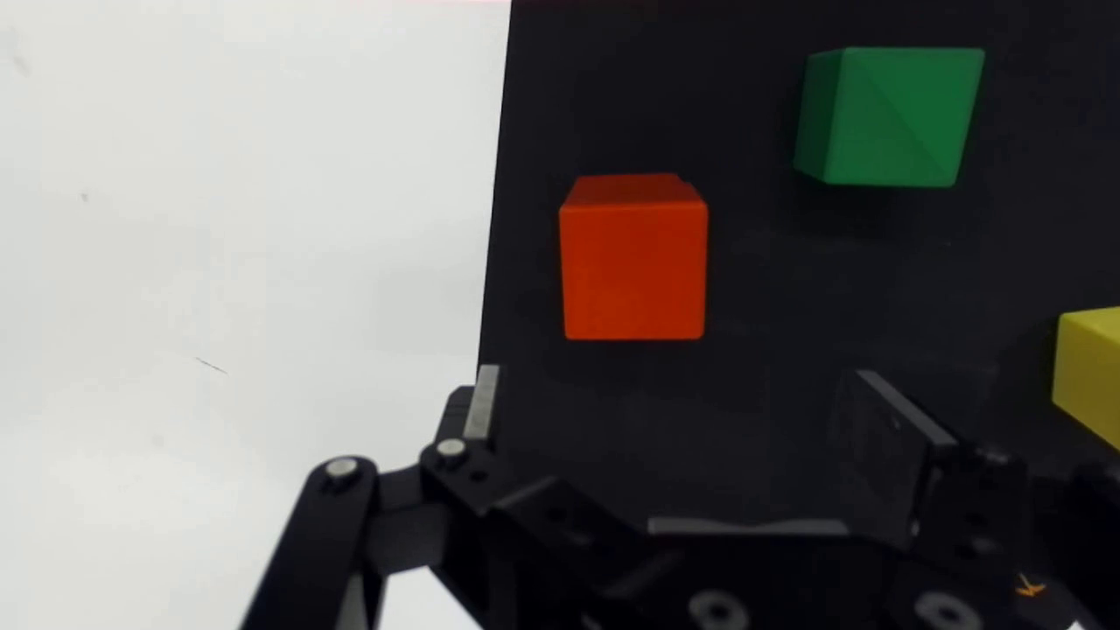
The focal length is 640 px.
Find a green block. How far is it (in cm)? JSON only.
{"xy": [901, 117], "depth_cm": 23.9}
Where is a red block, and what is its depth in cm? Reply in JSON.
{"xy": [633, 271], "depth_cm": 22.0}
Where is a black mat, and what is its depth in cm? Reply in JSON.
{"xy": [760, 290], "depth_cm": 32.9}
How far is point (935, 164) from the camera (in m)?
0.243
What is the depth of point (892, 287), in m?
0.321
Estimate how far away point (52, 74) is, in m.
0.334
